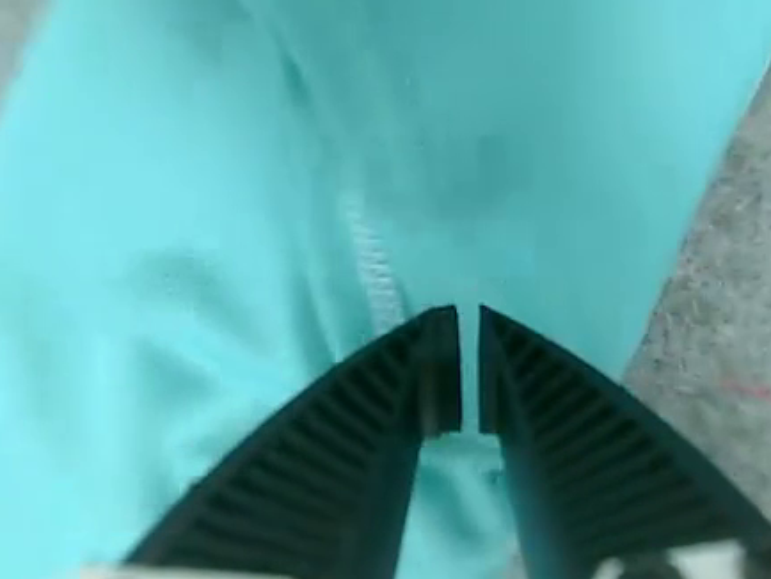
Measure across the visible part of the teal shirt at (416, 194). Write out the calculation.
Real span ≈ 13.9 cm
Edge pixels: (39, 27), (655, 300)
Span in the image = sqrt((655 - 39)^2 + (300 - 27)^2) = 674 px
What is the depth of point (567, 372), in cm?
11.5
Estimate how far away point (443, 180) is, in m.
0.156
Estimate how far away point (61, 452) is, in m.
0.174
